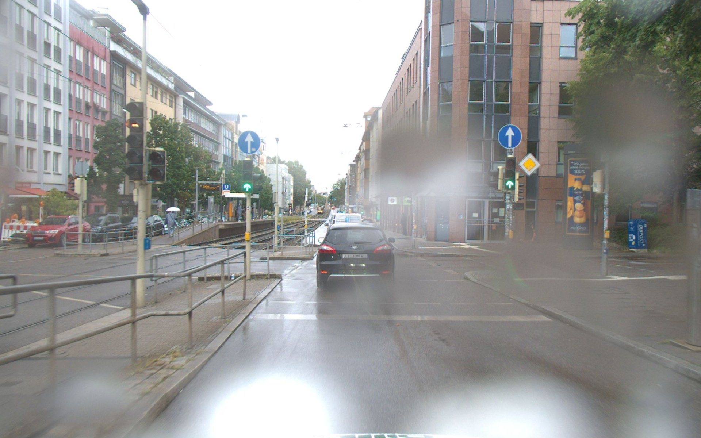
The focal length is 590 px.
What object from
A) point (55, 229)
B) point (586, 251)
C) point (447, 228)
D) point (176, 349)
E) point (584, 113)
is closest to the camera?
point (176, 349)

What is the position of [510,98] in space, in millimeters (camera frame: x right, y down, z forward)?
(9100, -6588, 34803)

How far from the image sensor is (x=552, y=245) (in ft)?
101

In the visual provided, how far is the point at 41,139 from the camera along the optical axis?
41347 millimetres

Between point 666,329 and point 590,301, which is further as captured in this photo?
point 590,301

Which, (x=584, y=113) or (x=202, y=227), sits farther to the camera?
(x=202, y=227)

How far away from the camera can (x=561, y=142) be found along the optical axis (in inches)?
1196

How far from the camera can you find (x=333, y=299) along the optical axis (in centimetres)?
1154

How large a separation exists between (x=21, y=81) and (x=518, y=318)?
3983cm

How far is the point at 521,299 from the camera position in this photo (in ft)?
37.9

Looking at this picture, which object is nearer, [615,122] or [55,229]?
[615,122]

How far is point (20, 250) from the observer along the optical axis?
3028cm

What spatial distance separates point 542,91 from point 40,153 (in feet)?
111

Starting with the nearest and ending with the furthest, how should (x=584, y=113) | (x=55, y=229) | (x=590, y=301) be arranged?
(x=590, y=301), (x=584, y=113), (x=55, y=229)

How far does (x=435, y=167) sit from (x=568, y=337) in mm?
28287

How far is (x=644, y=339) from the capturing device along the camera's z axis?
24.1 ft

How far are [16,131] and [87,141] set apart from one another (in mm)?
12331

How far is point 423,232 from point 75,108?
98.7 ft

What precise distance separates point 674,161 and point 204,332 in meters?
25.0

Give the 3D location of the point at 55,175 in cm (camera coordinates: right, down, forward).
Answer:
(-2229, -280, 4371)

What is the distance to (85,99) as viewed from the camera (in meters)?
49.5

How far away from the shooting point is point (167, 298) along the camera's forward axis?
1209 cm

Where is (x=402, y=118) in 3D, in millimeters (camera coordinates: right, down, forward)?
(4062, -8105, 51930)
